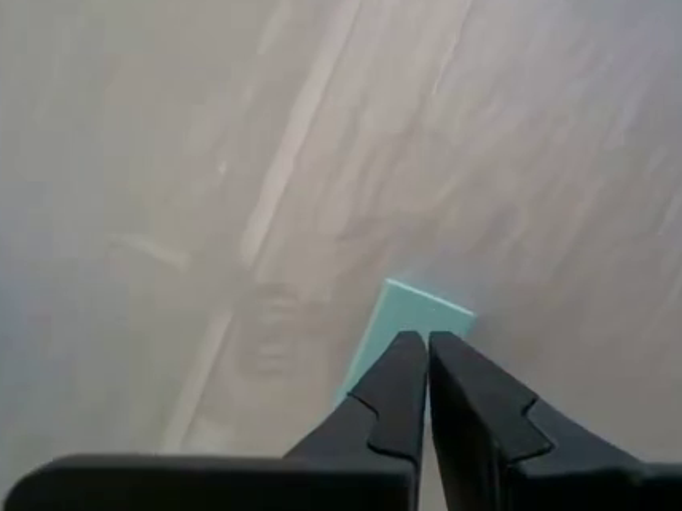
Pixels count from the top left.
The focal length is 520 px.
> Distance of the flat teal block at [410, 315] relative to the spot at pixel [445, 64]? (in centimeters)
8.2
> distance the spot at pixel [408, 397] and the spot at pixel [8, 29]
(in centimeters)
18.4
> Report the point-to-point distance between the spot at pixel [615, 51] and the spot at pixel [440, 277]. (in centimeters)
9.3
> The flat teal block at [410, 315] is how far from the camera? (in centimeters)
16.5
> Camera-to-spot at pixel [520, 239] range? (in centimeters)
16.6
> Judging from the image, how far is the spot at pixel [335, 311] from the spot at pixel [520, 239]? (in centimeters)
6.5
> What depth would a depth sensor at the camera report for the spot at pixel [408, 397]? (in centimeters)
7.3
